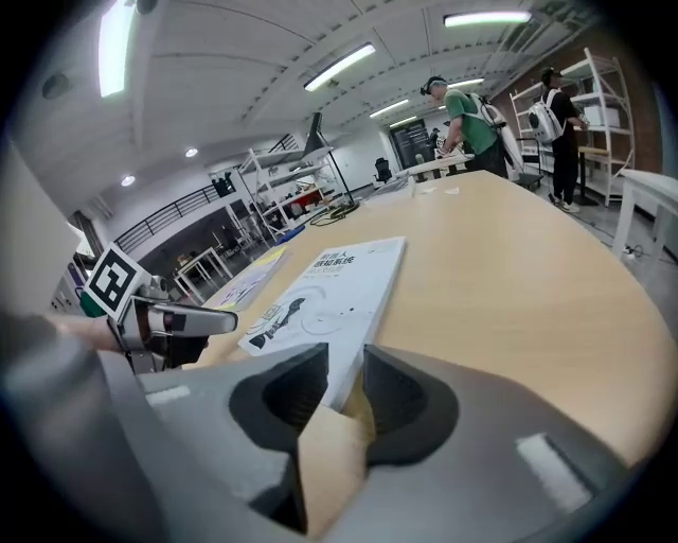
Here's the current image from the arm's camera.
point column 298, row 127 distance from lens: 316 cm
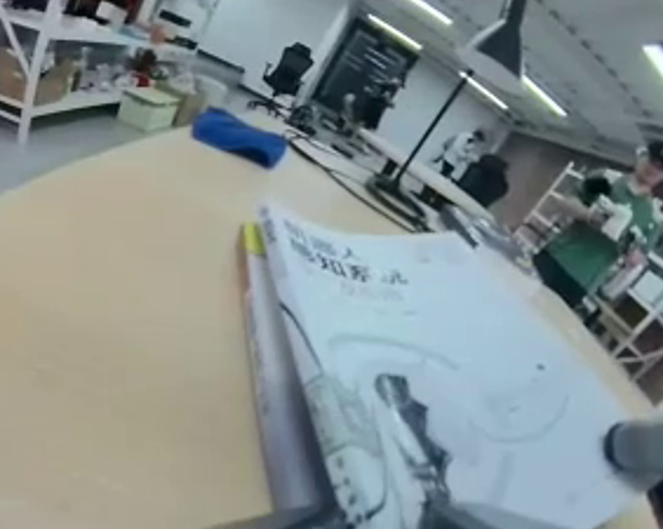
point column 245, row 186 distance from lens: 35 cm
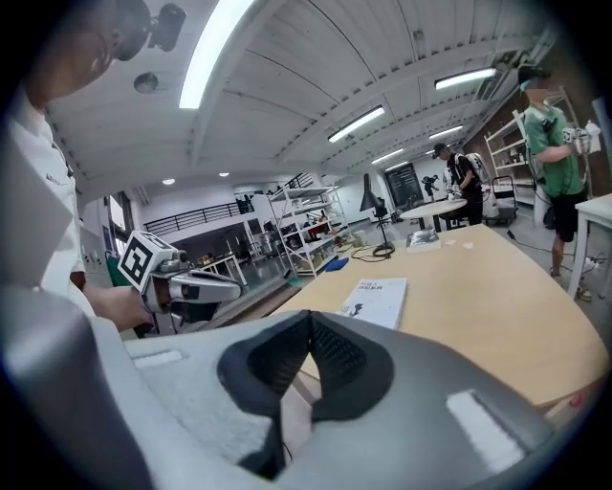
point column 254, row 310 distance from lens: 200 cm
